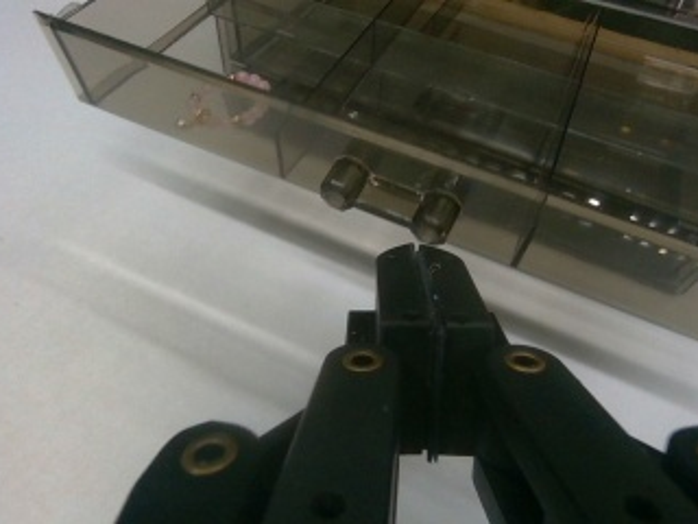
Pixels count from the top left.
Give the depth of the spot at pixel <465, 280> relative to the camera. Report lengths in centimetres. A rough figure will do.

The depth is 9cm.

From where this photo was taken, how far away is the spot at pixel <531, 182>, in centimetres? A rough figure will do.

It's about 11cm away.

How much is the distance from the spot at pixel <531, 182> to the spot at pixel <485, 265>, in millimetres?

Close to 106mm.

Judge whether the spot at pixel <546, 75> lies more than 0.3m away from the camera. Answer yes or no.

No.

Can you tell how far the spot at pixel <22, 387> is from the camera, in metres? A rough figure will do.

It's roughly 0.17m from the lens.

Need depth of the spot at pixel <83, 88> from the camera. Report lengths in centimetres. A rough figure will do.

Maybe 15cm.

